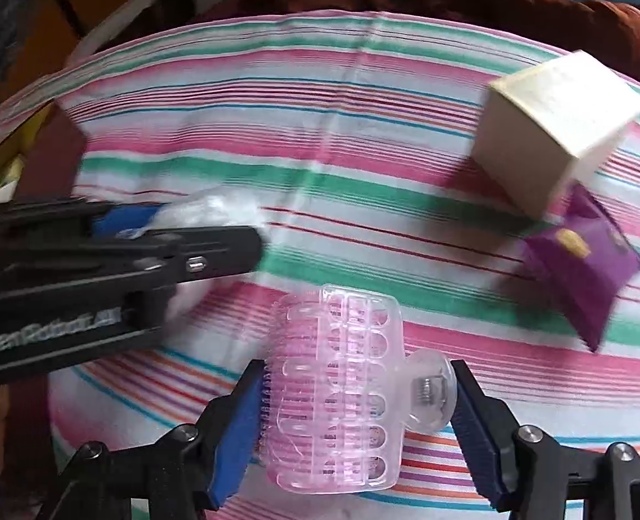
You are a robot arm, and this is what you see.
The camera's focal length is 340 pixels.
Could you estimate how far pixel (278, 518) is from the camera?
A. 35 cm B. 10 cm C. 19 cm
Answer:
B
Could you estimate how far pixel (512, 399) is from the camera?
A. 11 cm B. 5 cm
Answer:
A
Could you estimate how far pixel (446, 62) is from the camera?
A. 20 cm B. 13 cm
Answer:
A
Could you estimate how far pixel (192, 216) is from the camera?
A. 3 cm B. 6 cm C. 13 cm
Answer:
C
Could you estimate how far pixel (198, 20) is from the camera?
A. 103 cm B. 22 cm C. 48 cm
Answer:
C
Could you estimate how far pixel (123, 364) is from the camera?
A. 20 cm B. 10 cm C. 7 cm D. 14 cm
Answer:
D
